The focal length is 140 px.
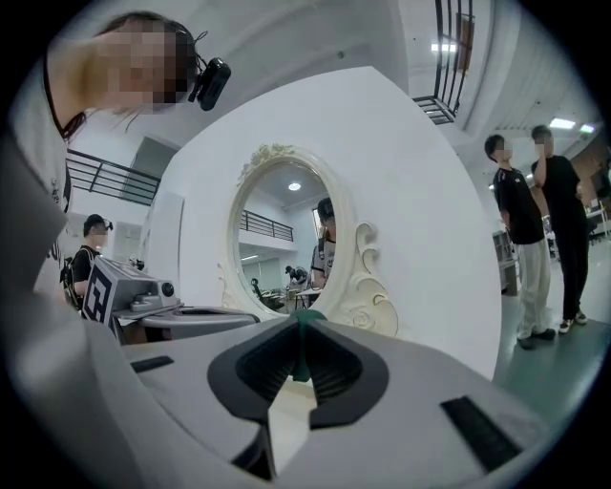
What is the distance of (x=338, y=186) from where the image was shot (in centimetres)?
35.2

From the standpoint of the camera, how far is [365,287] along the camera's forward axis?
303 millimetres

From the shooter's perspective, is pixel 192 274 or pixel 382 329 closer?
pixel 382 329

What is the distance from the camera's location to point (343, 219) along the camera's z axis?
338 millimetres

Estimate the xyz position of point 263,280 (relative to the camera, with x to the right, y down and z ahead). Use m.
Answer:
(-0.154, 0.134, 0.498)

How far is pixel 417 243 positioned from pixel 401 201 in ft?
0.344

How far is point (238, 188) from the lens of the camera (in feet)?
1.766

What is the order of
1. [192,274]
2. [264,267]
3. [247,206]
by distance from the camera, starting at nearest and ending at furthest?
[264,267] < [247,206] < [192,274]

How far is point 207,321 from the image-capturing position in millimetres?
93

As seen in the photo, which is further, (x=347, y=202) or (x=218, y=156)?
(x=218, y=156)

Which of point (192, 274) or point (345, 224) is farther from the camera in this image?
point (192, 274)

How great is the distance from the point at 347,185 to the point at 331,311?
1.075 feet

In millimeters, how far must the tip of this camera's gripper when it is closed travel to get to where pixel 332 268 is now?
242

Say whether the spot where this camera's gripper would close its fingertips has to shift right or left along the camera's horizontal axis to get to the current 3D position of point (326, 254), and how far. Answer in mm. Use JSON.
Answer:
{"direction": "right", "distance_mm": 60}

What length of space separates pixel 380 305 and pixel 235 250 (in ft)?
1.777

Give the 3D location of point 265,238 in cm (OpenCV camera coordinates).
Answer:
(-15.3, -1.8, 52.9)

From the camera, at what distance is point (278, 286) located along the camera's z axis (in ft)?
1.529

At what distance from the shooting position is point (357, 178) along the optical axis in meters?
0.359

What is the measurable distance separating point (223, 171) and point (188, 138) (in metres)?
1.494

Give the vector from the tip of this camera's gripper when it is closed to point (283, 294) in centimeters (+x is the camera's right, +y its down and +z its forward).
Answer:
(-7.0, 11.5, 34.4)

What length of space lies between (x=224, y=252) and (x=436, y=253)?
2.219 feet

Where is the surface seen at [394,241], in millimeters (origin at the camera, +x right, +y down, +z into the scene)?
(203, -4, 304)

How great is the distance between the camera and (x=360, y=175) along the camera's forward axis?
1.170 feet

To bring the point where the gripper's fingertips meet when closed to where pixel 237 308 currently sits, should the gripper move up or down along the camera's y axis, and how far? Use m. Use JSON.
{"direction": "down", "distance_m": 0.191}

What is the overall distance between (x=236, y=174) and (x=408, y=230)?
728 mm

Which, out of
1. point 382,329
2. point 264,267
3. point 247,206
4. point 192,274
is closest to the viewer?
point 382,329

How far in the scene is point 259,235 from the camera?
1.786 ft
